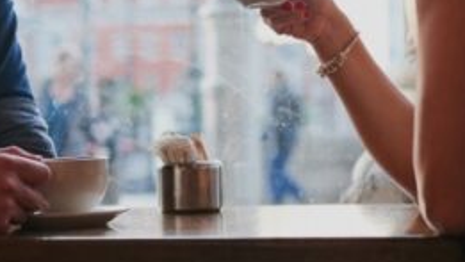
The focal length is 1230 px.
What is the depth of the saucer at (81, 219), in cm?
150.4
